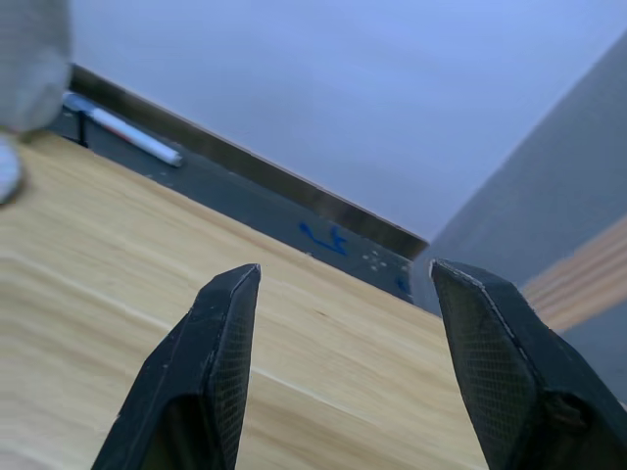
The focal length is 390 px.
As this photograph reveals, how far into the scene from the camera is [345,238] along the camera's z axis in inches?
48.13

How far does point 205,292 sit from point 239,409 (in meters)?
0.025

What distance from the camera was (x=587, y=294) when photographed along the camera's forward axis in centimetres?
27.2

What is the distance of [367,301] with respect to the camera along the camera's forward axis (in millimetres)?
302

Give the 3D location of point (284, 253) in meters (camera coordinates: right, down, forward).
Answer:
(-0.023, 0.016, 0.303)

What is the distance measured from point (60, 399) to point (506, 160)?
1.101 metres

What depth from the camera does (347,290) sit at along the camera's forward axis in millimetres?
302

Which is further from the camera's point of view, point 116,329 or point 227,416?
point 116,329

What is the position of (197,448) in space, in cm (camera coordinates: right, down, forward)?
(-1.9, 3.5, 6.1)

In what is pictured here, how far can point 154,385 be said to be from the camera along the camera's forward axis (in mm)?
59

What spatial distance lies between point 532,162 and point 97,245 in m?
0.986

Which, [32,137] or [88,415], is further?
[32,137]

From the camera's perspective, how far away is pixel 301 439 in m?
0.220

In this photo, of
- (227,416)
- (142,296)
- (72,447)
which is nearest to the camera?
(227,416)

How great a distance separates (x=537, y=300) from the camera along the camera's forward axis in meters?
0.306

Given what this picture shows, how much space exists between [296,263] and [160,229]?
0.104 meters

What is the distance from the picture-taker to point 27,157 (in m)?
0.275

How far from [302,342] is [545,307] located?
0.197 m

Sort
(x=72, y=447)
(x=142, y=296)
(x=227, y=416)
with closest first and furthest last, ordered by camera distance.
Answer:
(x=227, y=416) < (x=72, y=447) < (x=142, y=296)

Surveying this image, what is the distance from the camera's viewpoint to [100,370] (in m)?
0.206

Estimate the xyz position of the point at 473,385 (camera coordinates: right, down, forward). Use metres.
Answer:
(0.033, 0.032, 0.079)

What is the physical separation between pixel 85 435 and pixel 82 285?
87 mm

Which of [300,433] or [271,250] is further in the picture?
[271,250]
